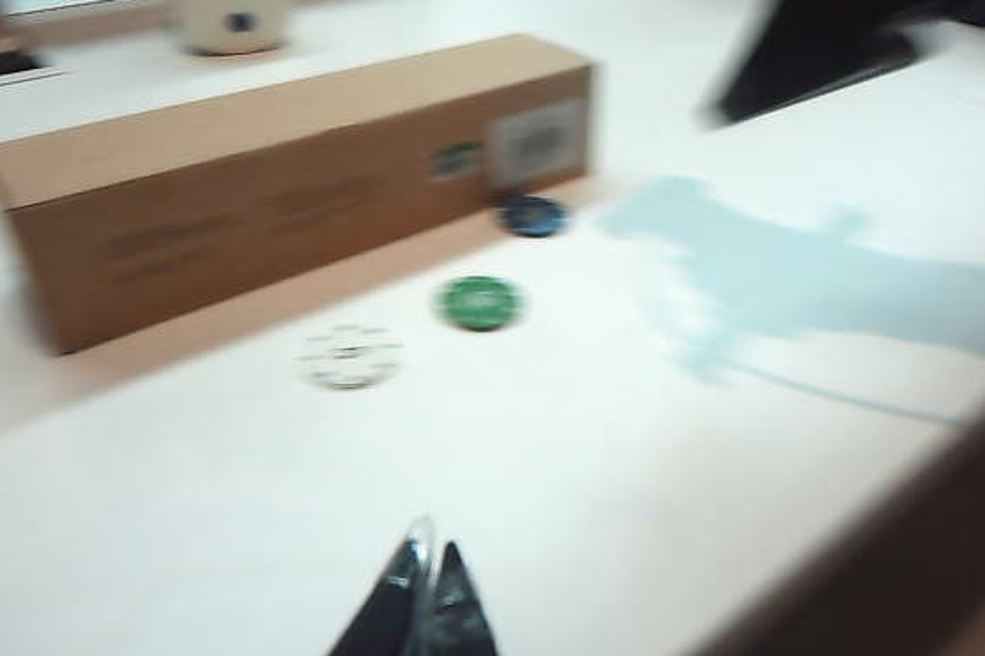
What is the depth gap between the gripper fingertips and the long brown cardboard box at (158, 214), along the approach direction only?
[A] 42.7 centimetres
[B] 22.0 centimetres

[B]

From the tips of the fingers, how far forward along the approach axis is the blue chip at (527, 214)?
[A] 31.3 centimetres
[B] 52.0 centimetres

[A]

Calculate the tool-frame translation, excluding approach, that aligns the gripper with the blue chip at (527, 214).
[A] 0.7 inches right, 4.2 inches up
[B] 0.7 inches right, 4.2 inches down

[B]

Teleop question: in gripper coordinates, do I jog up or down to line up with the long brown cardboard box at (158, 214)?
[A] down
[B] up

[A]

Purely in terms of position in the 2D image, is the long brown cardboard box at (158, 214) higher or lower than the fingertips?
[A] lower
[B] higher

[B]

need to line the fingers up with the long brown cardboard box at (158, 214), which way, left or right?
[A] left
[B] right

[A]

